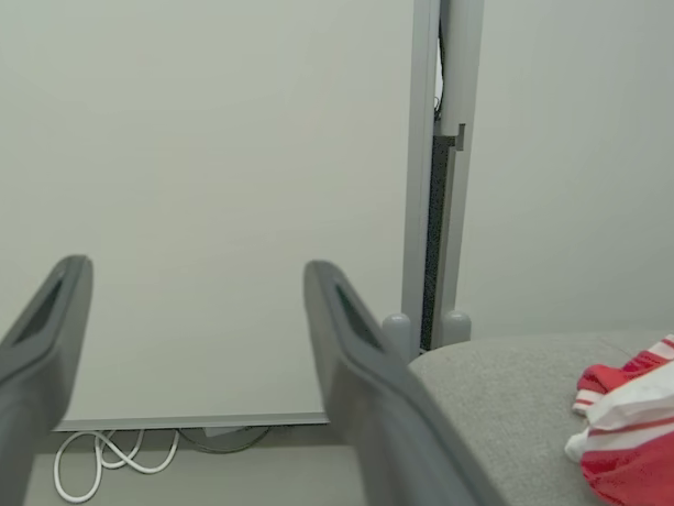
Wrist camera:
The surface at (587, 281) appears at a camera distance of 0.84 meters.
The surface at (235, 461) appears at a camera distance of 0.84 meters.
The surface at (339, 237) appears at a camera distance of 0.75 meters.
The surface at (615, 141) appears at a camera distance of 0.77 meters.
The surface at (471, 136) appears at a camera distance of 0.73 meters.
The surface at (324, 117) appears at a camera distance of 0.69 meters.
